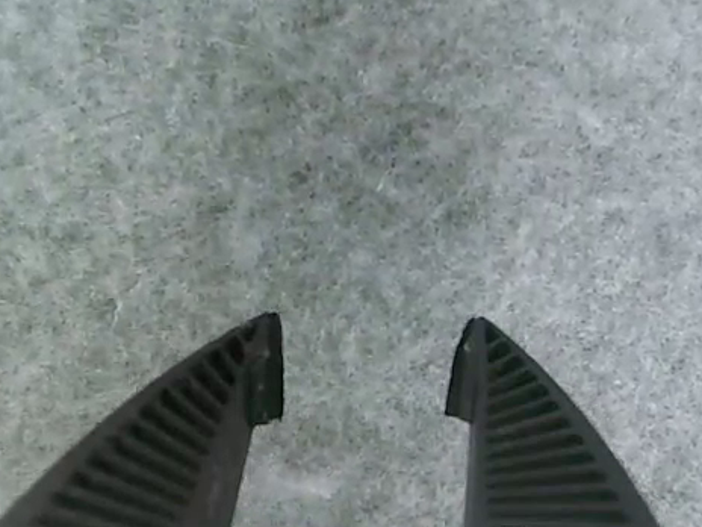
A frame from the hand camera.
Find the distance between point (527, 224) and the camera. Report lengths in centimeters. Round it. ~19 cm
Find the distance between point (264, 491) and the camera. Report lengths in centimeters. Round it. ~19 cm
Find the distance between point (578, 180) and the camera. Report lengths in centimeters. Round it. ~19 cm
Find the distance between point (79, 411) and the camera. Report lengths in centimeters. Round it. ~18 cm
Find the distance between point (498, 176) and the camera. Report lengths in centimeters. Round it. ~19 cm
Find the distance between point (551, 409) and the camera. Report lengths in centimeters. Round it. ~11 cm
